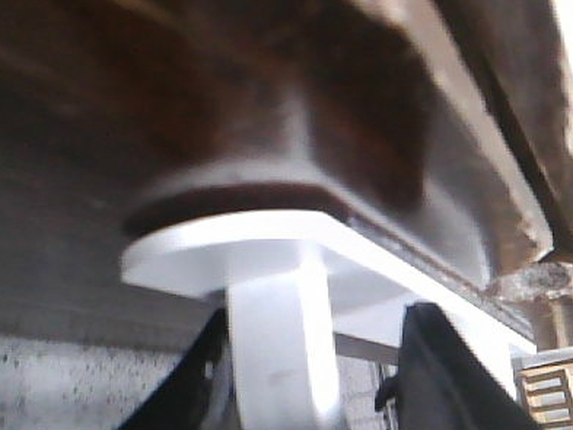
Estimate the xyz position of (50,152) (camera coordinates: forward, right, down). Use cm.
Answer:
(7.7, -2.5, -0.7)

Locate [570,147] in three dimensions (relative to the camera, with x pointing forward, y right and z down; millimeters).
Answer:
(121, 49, -12)

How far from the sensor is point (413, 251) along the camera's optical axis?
12.3 centimetres

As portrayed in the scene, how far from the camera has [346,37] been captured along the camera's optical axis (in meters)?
0.068

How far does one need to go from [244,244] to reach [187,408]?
0.019 metres

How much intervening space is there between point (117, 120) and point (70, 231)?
2.8cm

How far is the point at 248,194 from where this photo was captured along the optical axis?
0.093 metres

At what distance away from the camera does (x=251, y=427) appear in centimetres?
9.3

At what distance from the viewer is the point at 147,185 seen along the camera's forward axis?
0.284 ft

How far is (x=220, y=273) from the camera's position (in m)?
0.096

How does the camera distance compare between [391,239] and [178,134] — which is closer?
[178,134]

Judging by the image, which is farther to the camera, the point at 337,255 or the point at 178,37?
the point at 337,255

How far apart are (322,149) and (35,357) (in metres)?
0.221

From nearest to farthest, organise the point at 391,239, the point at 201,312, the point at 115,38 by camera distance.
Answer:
the point at 115,38
the point at 391,239
the point at 201,312

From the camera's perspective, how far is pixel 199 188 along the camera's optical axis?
0.089 m

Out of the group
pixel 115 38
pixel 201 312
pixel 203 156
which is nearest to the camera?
pixel 115 38

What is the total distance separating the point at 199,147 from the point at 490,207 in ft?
0.192

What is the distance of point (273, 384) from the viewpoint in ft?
0.307

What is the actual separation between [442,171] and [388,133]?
0.056 feet

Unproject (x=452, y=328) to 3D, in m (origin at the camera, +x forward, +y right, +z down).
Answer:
(0.105, 0.024, 0.016)

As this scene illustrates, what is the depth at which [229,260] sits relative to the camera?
0.092 meters

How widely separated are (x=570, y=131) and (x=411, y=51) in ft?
0.180

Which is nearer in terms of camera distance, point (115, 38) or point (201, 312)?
point (115, 38)
